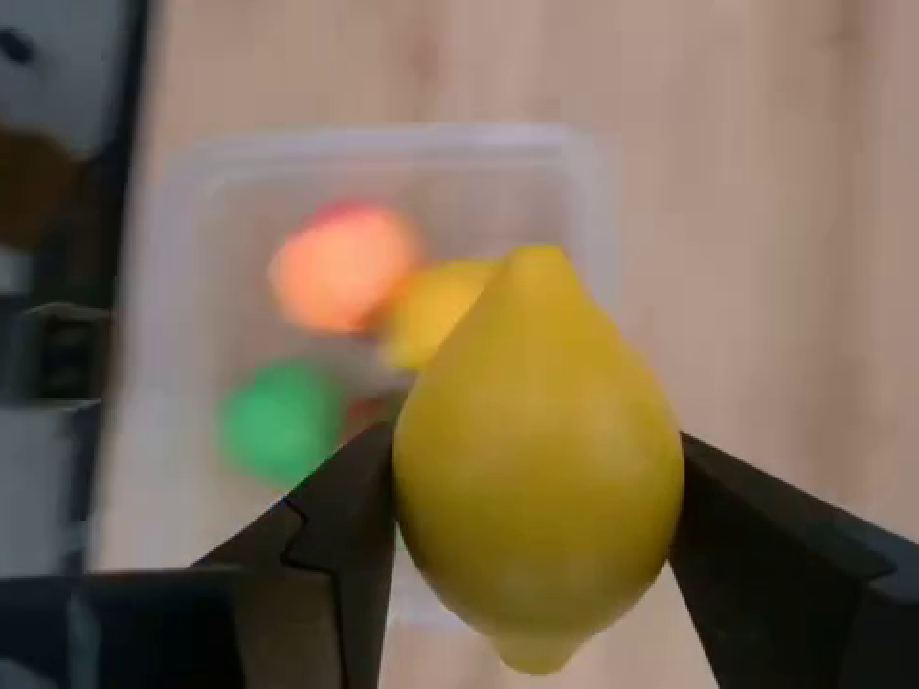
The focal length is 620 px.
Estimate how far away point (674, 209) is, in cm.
26.6
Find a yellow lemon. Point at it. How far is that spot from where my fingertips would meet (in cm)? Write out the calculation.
Where the fingertips would meet: at (524, 456), depth ≈ 10.9 cm
Yellow lemon: at (537, 450), depth ≈ 7.6 cm
Forward = object depth − fingertip depth = 7.6 − 10.9 = -3.3 cm
Right of the fingertips ≈ -0.2 cm
Down from the fingertips ≈ -0.6 cm
Distance = √(forward² + right² + down²) = √((-3.3)² + (-0.2)² + (-0.6)²) = 3.4 cm
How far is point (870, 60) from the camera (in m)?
0.258
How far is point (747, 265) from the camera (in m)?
0.259
